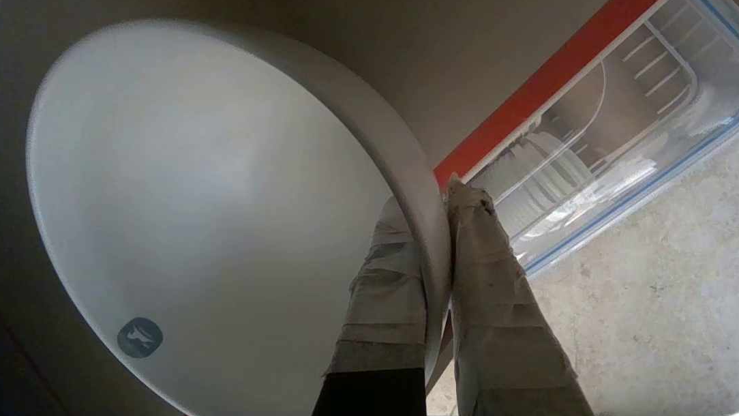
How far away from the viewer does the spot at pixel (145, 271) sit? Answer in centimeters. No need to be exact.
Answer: 16 centimeters
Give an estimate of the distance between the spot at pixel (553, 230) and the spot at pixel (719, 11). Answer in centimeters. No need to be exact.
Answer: 17 centimeters
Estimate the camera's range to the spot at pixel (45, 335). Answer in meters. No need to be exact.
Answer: 0.37 meters
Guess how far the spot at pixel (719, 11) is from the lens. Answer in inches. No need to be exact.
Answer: 9 inches
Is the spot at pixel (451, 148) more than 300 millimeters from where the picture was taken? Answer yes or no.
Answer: No
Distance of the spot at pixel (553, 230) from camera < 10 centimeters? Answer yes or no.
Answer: No
